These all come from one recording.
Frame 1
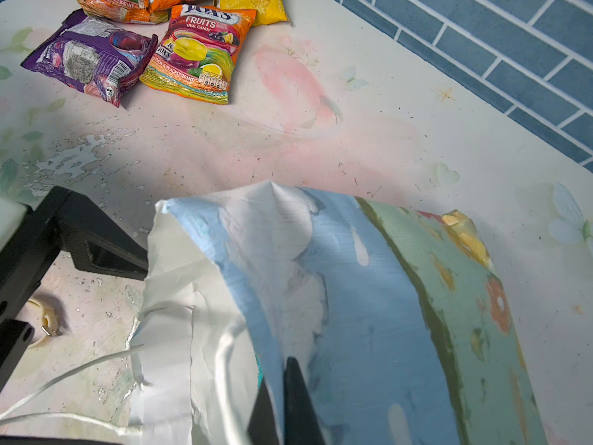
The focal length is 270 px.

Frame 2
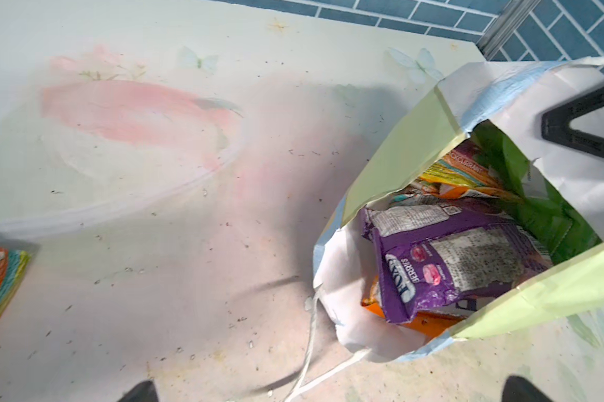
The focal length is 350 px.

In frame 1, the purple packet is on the left.
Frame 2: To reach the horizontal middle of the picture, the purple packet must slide left.
